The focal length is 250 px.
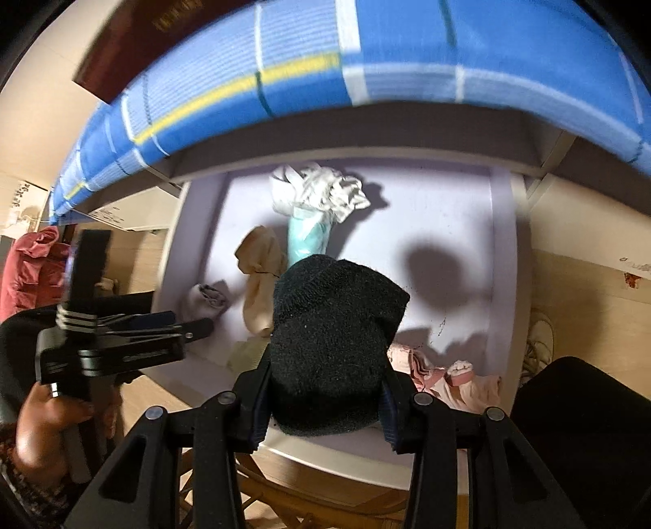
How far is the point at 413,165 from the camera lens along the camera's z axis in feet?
0.943

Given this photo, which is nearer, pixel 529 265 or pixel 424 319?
pixel 529 265

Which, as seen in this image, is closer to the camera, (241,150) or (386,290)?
(386,290)

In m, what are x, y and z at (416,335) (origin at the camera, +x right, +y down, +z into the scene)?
(0.100, 0.058, 0.251)

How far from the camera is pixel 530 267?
157mm

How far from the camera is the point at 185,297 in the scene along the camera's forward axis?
0.333 m

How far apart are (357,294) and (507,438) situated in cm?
7.6

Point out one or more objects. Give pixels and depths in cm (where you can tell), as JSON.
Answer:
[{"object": "fuzzy black knit sock", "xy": [334, 346], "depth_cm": 8.6}, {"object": "blue-edged overhang", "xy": [366, 73]}]

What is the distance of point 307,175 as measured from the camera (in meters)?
0.267

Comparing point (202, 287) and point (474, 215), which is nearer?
point (474, 215)

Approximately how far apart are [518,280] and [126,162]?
1.151 ft

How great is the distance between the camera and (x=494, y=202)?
232 mm

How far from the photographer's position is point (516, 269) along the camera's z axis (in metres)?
0.163

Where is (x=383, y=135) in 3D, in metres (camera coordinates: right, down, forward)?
(0.057, -0.139, 0.203)

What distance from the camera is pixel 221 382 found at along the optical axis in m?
0.272

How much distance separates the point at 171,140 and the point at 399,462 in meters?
0.292

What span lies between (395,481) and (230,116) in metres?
0.265

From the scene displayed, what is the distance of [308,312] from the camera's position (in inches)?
3.64
